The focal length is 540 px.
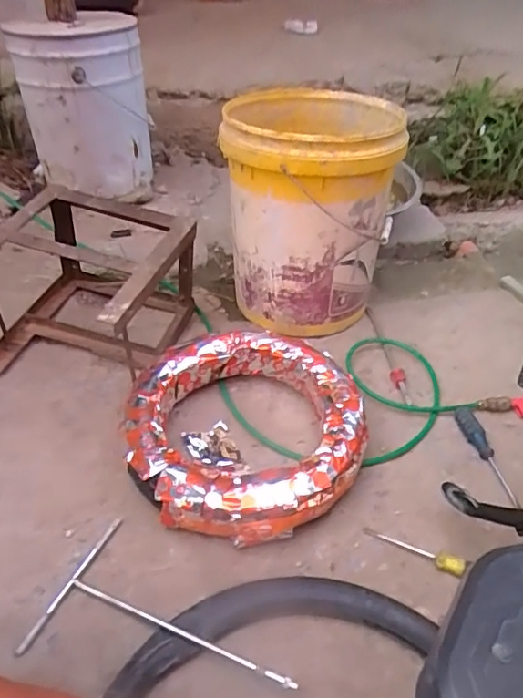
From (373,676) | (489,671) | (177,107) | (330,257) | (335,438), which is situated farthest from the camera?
(177,107)

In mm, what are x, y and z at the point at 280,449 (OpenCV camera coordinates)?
(29, 157, 841)

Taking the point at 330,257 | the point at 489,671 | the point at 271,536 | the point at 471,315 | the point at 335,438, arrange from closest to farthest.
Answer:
the point at 489,671 → the point at 271,536 → the point at 335,438 → the point at 330,257 → the point at 471,315

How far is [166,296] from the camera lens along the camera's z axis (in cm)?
108.4

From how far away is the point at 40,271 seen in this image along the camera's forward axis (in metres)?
1.159

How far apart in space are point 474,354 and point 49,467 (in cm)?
76.8

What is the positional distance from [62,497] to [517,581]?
1.946 ft

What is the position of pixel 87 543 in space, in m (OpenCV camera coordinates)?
(-0.228, 0.254, 0.702)

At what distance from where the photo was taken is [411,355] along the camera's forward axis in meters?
0.996

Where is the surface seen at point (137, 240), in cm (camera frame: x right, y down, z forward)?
(-31.2, -27.3, 134.8)

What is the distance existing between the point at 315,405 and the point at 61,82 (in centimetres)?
97.3

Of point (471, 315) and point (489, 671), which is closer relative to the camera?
point (489, 671)

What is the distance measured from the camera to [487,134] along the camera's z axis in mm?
1715

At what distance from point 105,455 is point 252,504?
0.258 metres

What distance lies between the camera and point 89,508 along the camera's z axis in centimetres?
74.2

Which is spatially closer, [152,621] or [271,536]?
[152,621]

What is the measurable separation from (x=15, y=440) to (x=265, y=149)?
59.0cm

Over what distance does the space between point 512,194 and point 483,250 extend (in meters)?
0.718

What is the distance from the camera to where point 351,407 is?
794mm

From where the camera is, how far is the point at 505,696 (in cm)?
31.9

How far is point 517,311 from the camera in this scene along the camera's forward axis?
1140mm

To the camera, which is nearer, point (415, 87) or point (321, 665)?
point (321, 665)

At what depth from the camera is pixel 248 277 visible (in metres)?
1.015
